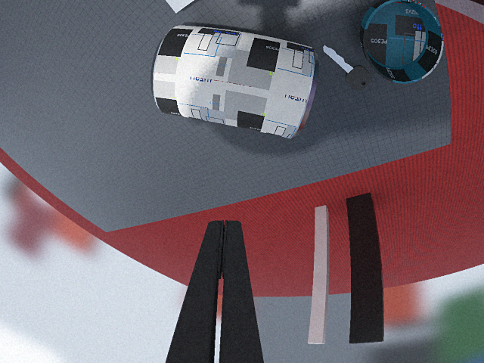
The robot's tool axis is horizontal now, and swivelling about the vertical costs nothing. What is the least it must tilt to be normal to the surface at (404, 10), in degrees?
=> 90 deg
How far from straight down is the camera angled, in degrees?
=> 52 deg
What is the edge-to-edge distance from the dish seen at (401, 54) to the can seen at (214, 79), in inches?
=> 1.4 in
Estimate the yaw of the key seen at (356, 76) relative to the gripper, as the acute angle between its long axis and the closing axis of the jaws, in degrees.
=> 34 deg
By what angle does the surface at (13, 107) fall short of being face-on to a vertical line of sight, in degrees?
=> 0 deg
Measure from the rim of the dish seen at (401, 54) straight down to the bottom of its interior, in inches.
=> 0.8 in
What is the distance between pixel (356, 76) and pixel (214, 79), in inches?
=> 5.1 in
